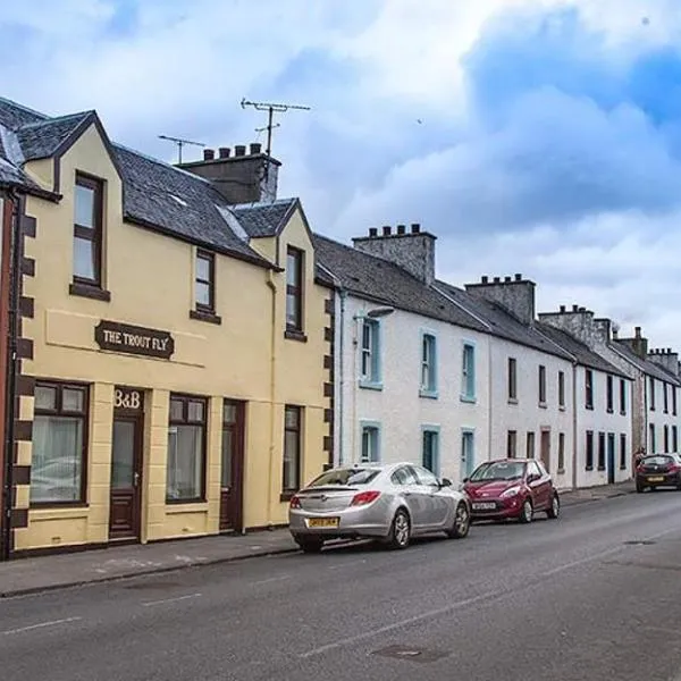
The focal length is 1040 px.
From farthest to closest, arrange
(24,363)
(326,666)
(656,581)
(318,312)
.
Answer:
(318,312)
(24,363)
(656,581)
(326,666)

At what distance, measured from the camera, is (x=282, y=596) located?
12.0 meters

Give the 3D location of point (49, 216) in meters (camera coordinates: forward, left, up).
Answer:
(16.45, 4.63, 1.97)

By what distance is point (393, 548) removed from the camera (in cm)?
1773

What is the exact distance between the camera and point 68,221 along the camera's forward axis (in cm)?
1689

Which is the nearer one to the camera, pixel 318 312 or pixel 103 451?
pixel 103 451

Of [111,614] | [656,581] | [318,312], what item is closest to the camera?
[111,614]

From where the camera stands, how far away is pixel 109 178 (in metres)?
17.8

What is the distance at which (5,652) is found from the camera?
28.4 ft

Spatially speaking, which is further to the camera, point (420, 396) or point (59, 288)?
point (420, 396)

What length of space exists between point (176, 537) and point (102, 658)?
427 inches

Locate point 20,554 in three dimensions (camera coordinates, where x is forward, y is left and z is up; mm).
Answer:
(15625, 4821, -3228)

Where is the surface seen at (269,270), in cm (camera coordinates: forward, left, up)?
(2219, 152, 150)

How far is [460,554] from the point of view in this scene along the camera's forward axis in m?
16.8

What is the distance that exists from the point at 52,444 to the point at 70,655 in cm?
858

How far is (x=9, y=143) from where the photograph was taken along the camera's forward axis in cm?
1741

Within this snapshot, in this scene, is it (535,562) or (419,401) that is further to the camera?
(419,401)

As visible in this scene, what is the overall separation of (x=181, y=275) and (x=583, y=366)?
28323mm

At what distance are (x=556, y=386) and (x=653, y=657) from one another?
33.1 m

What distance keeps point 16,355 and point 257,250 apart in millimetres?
7592

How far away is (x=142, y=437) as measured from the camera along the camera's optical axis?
18.5 meters

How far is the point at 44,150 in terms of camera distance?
55.2 ft

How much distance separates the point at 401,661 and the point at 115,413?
34.7 feet
